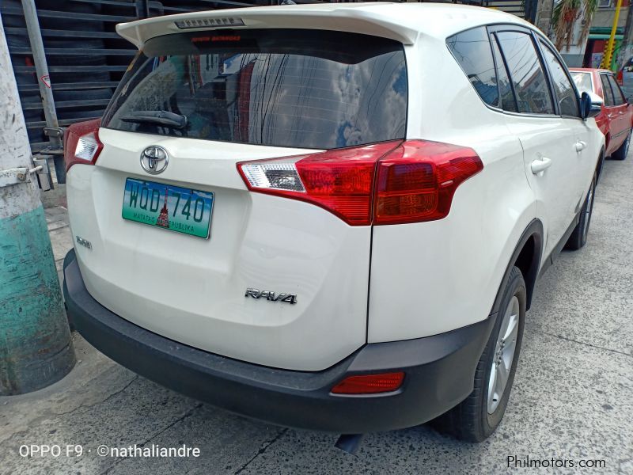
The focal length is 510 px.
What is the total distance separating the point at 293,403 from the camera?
5.33ft

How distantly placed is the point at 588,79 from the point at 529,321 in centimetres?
536

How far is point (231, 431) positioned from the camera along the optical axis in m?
2.37

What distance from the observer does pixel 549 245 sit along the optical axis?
9.58ft

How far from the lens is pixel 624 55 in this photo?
23.5 metres

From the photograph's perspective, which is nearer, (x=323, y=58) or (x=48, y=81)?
(x=323, y=58)

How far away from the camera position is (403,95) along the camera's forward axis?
1.66 m

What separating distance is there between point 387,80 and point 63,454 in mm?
2056

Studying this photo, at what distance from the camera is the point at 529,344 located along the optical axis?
3.10 m

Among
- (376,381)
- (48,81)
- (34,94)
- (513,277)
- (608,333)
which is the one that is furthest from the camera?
(34,94)

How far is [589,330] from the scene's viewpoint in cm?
328

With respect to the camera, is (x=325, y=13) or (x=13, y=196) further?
(x=13, y=196)

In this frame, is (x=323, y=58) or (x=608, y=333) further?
(x=608, y=333)

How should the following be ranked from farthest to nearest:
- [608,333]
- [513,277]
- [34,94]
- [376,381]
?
[34,94], [608,333], [513,277], [376,381]

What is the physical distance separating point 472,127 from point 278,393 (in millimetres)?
1170

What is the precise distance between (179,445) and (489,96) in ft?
6.61

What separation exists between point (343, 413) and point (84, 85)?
6883mm

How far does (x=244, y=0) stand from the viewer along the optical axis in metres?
9.13

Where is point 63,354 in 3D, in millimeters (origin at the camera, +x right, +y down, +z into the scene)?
(-1361, 628, 2760)

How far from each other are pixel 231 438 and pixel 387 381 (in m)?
1.04

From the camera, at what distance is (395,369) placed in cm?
159

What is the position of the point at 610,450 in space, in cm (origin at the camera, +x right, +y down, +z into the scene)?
(128, 93, 224)

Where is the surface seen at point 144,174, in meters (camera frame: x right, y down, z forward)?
(-0.62, -0.23, 1.85)
